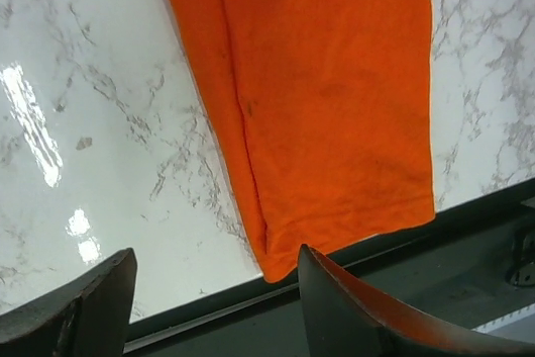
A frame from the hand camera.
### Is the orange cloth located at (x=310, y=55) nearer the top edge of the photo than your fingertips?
Yes.

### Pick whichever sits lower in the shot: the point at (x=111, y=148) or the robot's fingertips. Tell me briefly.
In the shot, the robot's fingertips appear lower than the point at (x=111, y=148).

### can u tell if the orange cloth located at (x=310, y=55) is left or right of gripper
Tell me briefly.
Right for the orange cloth.

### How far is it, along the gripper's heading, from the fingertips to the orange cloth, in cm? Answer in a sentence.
That'd be 15.4 cm.

